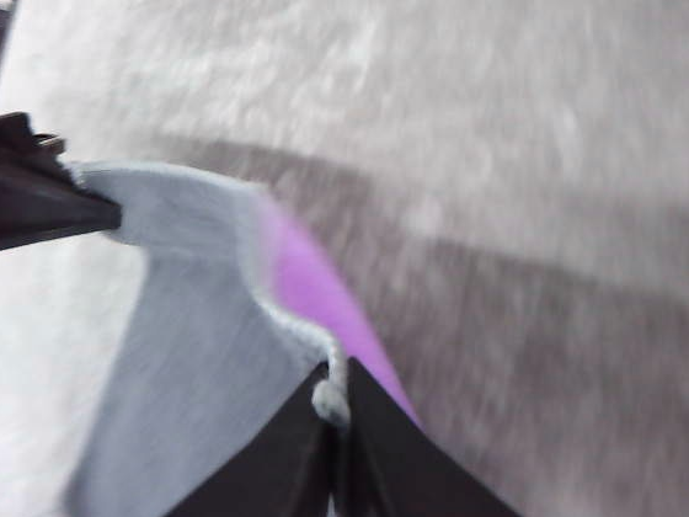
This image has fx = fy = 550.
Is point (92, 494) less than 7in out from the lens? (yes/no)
no
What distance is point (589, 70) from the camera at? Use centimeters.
About 14.2cm.
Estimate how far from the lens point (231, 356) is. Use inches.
Approximately 9.1in.
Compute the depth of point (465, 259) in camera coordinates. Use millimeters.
About 158mm.
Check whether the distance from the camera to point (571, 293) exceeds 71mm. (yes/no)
yes
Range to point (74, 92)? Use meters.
Looks like 0.487m.
